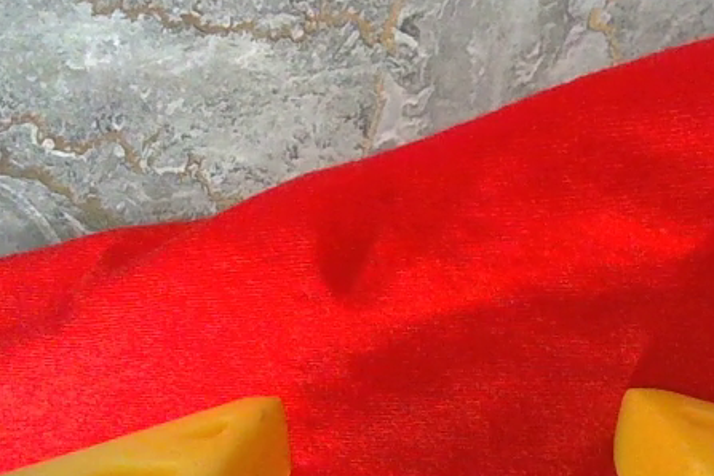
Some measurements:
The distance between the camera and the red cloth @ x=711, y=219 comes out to 3.4 inches.
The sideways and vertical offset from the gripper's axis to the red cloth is 1.4 inches to the right and 1.2 inches up.
